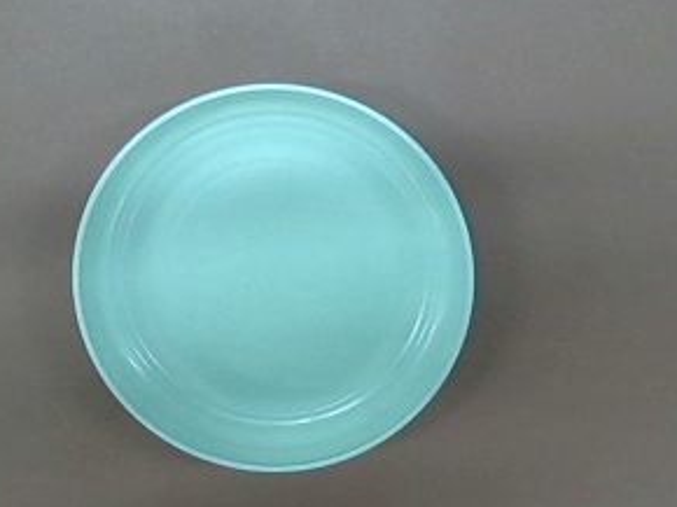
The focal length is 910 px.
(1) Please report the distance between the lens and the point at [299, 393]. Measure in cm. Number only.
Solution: 47.8
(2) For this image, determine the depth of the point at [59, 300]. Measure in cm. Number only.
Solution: 46.7
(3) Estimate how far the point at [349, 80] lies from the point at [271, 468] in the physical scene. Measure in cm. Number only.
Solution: 20.1
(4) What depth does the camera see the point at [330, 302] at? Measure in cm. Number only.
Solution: 46.9
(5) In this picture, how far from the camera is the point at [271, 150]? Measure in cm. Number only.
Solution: 45.1
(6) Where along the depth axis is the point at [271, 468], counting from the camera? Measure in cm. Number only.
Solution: 46.7
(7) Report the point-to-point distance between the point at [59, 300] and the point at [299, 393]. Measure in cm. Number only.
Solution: 13.5
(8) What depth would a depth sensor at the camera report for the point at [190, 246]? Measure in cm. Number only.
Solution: 46.0
